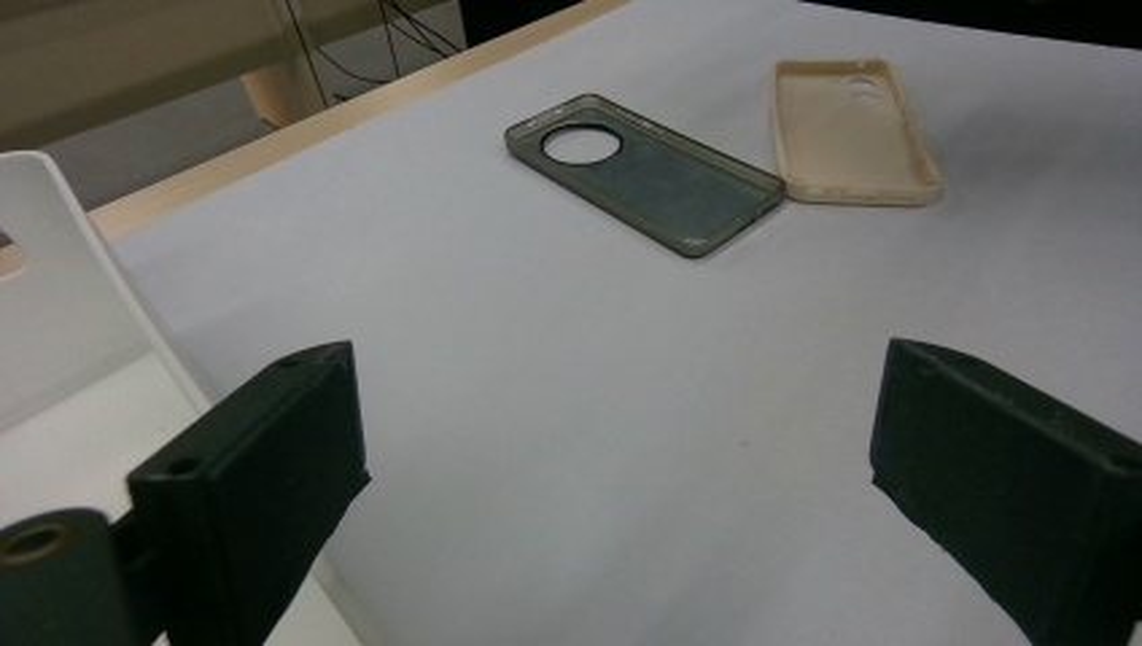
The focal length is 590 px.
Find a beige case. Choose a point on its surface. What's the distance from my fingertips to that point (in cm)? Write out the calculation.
Where the fingertips would meet: pixel (619, 361), depth ~ 11.4 cm
Beige case: pixel (855, 160), depth ~ 34.3 cm
Forward = object depth - fingertip depth = 34.3 - 11.4 = 22.9 cm
Right of the fingertips ~ 15.8 cm
Down from the fingertips ~ -10.3 cm
Straight-line distance = sqrt(forward**2 + right**2 + down**2) = sqrt(22.9**2 + 15.8**2 + (-10.3)**2) = 29.7 cm
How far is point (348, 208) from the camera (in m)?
0.350
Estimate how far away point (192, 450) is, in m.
0.062
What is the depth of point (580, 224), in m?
0.320
